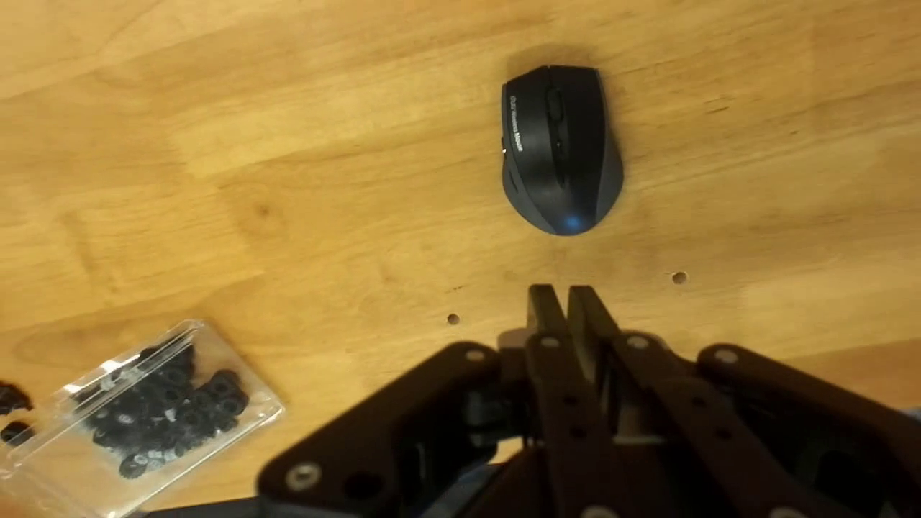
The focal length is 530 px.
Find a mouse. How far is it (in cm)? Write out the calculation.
Location: (561, 153)
Endpoints: (560, 65), (564, 235)
Size in pixels = sqrt((564 - 560)^2 + (235 - 65)^2) = 170 px
True size ≈ 9.3 cm
Depth = focal length * true size / size in pixels = 530 * 9.3 / 170 = 29.0 cm
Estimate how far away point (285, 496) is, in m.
0.080
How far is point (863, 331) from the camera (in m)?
0.357
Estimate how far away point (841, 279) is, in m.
0.340
